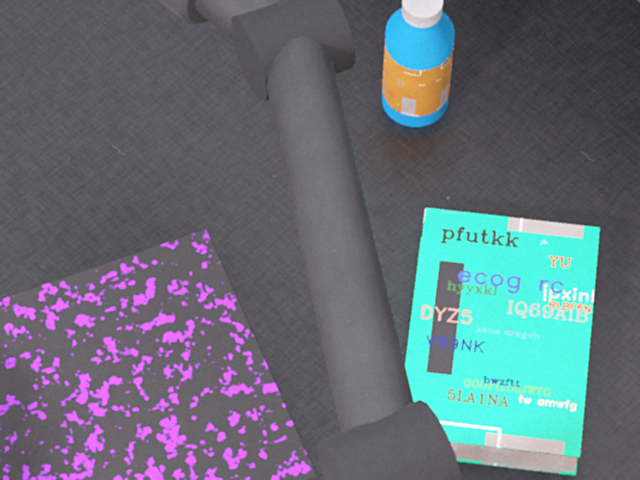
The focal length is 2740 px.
distance from camera to the book at (x=504, y=336) (metres) ... 1.99
point-to-point distance the bottle at (x=417, y=63)–the book at (x=504, y=336) (metres) ... 0.22
estimated depth of the bottle at (x=417, y=63) (metres) ... 2.04
camera depth of pixel (x=61, y=58) (metres) ... 2.14
direct distance pixel (x=534, y=161)–pixel (x=448, y=308) (metres) ... 0.17
